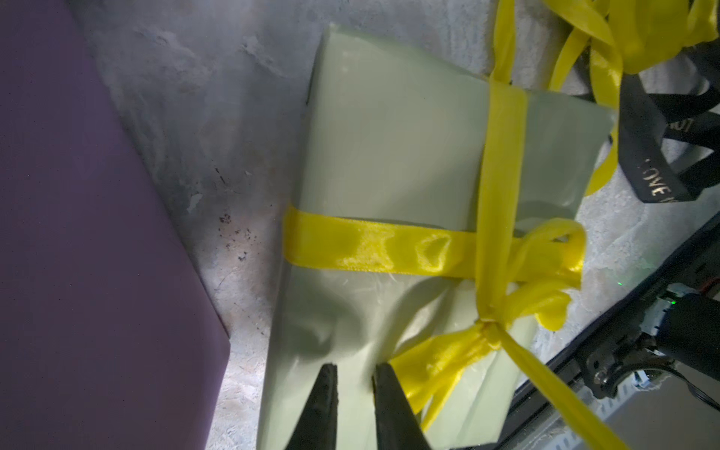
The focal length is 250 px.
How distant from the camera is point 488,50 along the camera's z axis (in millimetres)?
160

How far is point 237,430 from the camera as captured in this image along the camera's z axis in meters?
0.173

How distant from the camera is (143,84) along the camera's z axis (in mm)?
120

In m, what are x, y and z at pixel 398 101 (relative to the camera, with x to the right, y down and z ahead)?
(0.016, -0.046, 0.097)

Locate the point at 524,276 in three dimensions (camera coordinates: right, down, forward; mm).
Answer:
(80, 21, 119)

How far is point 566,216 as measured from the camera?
12.5 centimetres

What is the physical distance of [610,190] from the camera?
0.711 feet

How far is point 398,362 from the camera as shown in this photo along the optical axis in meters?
0.107

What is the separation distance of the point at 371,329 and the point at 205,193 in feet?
0.359

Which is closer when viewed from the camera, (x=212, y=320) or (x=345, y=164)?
(x=345, y=164)

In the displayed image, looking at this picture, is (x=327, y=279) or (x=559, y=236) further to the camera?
(x=559, y=236)

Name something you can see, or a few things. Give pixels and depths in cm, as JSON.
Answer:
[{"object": "yellow ribbon", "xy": [370, 250], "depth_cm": 10.2}, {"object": "olive-green box", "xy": [389, 135], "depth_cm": 9.2}]

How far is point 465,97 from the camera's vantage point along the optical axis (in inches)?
4.08

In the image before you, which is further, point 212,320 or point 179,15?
point 212,320

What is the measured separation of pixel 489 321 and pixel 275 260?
11.7 cm

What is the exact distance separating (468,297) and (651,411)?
0.413 meters

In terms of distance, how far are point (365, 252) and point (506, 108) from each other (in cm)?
8.4

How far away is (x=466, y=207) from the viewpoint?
0.112 metres
